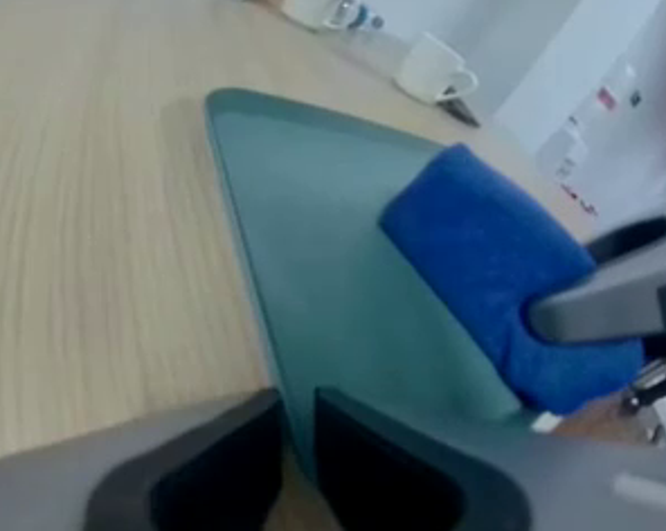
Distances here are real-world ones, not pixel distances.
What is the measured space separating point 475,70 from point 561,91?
355 mm

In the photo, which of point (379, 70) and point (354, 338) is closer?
point (354, 338)

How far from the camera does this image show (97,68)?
6.52 inches

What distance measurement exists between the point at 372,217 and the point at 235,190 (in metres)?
0.086

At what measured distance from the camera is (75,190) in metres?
0.116

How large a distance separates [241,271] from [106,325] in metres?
0.059

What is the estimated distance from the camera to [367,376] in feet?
0.483

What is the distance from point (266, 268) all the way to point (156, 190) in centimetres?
6.4

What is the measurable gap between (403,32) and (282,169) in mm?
1038

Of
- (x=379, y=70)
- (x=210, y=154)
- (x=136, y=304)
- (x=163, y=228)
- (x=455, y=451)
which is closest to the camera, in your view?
(x=455, y=451)

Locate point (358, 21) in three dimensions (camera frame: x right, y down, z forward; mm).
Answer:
(75, -540, 648)

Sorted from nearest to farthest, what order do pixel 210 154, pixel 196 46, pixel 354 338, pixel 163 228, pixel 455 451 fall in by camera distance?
pixel 455 451
pixel 163 228
pixel 354 338
pixel 210 154
pixel 196 46

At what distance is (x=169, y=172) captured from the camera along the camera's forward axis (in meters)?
0.150

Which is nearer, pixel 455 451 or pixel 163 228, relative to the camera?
pixel 455 451

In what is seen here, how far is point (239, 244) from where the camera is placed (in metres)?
0.145

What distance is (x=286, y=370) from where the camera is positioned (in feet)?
0.440

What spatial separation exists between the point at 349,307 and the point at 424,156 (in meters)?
0.208

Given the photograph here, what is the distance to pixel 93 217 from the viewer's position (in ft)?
0.375

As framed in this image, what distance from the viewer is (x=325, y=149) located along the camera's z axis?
9.24 inches

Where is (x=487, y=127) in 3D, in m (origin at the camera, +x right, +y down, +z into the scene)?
(0.318, -0.270, 0.635)

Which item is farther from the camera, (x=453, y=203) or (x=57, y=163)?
(x=453, y=203)

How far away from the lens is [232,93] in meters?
0.202

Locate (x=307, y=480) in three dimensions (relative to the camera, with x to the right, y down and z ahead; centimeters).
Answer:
(-0.8, 8.2, 12.0)
